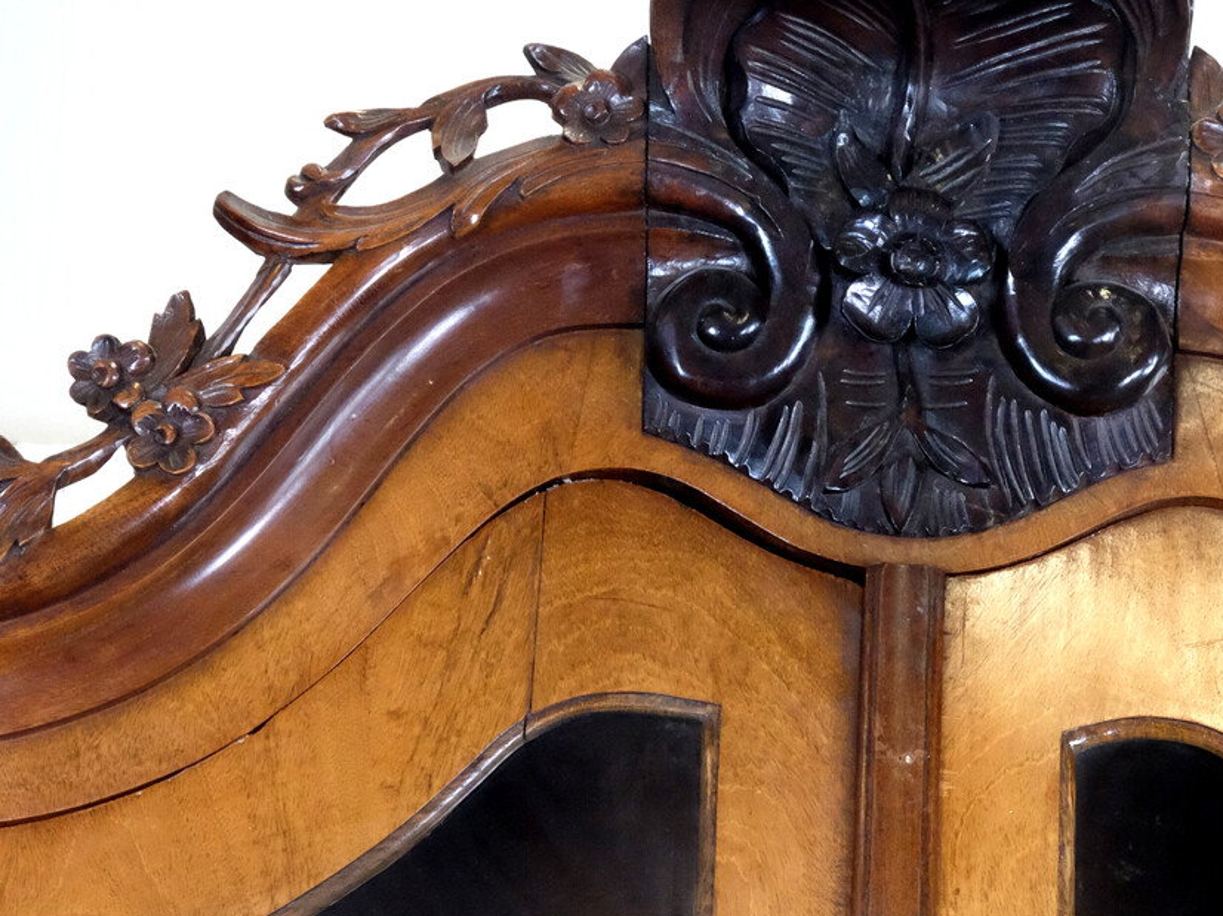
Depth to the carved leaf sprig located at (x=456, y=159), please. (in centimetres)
Roughly 143.4 centimetres.
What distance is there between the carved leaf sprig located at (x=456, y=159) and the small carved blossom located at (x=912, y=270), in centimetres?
Roughly 21.2 centimetres.
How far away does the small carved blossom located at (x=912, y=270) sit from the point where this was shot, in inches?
Roughly 56.0 inches.
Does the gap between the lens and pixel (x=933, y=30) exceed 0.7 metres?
Yes.
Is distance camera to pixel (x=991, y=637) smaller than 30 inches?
No.
